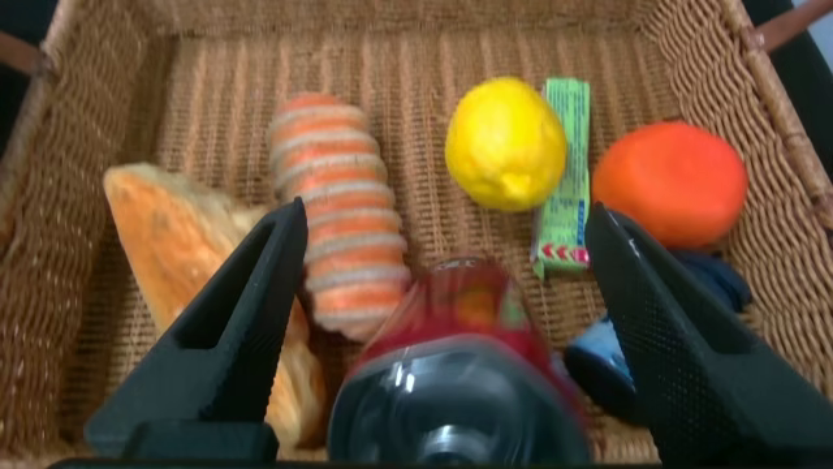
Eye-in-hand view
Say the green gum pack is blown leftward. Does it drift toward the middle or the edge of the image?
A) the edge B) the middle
B

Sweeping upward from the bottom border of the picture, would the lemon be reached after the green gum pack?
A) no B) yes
B

